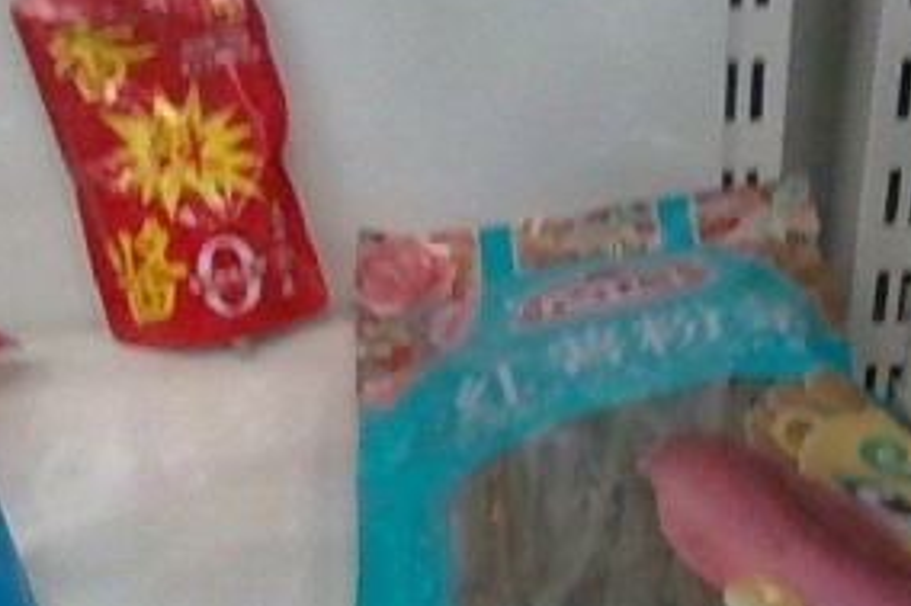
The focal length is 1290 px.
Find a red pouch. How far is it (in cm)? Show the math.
Location: (152, 62)
Endpoints: (65, 153), (280, 86)
Size in the image = √((280 - 65)² + (153 - 86)²) = 225 px
Actual size ≈ 8.9 cm
Depth = focal length × actual size / size in the image = 1290 × 8.9 / 225 = 51.0 cm
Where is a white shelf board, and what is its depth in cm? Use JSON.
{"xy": [174, 485], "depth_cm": 45.0}
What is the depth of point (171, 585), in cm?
40.1
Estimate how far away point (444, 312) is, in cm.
52.2
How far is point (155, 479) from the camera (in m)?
0.455
